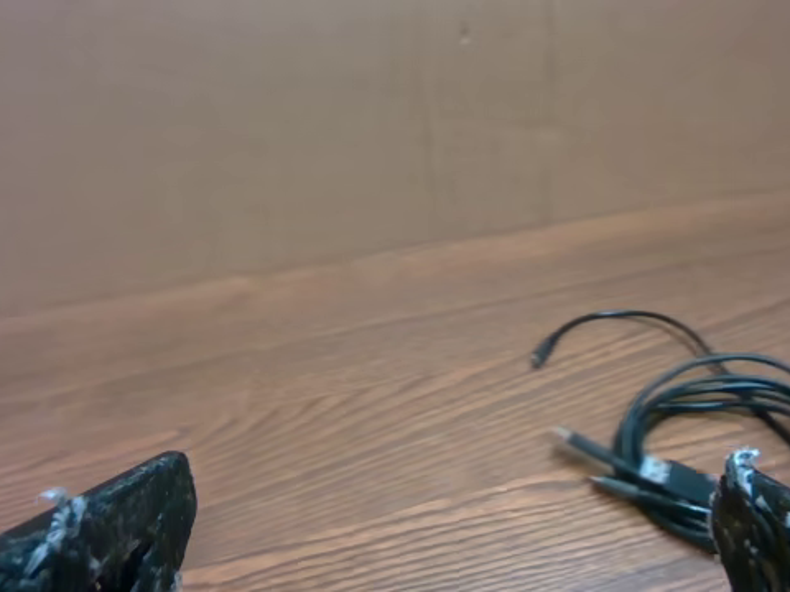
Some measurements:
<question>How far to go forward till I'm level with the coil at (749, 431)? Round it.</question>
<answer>Close to 20 cm.</answer>
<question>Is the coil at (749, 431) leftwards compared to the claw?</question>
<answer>no</answer>
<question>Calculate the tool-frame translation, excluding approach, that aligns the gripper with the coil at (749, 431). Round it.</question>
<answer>Go 19 cm to the right and 16 cm down.</answer>
